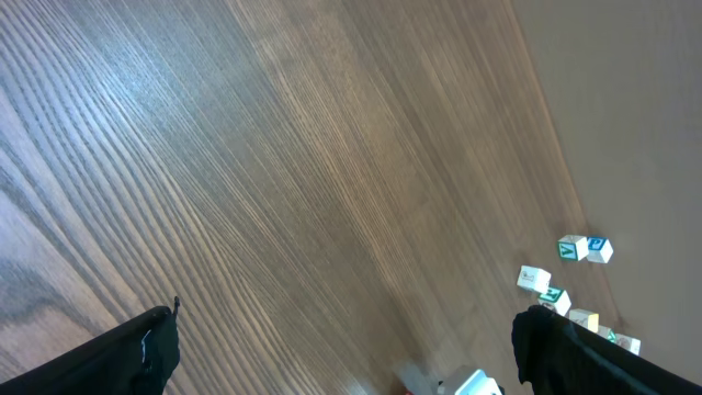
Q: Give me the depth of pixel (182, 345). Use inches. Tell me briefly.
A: Along the camera's viewing axis, pixel (182, 345) is 11.5 in out.
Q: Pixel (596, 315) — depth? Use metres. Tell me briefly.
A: Pixel (596, 315) lies at roughly 0.562 m from the camera.
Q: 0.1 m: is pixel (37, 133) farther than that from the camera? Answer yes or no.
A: Yes.
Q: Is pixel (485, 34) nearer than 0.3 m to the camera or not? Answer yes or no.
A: No.
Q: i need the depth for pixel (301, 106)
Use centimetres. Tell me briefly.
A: In this image, the depth of pixel (301, 106) is roughly 34.2 cm.
